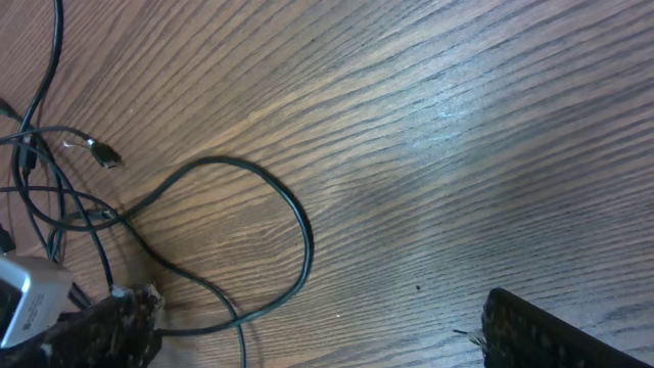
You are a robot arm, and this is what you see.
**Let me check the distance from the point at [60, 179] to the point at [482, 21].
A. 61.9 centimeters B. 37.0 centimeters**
B

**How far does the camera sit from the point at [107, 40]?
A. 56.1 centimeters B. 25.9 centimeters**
B

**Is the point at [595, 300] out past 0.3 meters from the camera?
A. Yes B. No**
B

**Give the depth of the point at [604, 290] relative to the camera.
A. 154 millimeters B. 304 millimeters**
A

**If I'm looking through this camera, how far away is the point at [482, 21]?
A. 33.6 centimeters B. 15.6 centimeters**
B

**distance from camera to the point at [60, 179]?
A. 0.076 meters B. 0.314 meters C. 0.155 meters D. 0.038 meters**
B

